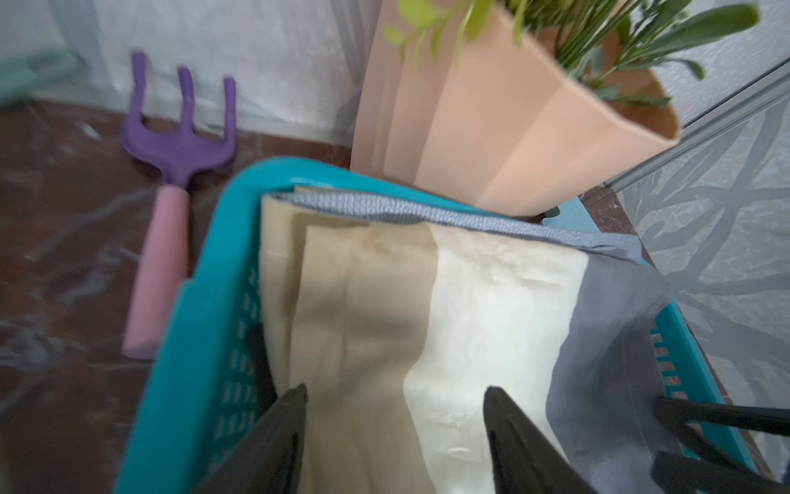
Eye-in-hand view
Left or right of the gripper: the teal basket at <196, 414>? Left.
